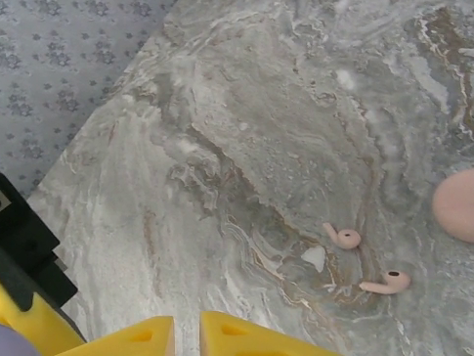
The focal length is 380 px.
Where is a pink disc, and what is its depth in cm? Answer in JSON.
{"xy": [464, 198], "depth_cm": 23.7}
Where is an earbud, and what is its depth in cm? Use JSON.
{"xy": [347, 239], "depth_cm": 28.4}
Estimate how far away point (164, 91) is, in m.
0.58
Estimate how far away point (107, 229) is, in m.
0.51
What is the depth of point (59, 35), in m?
0.68
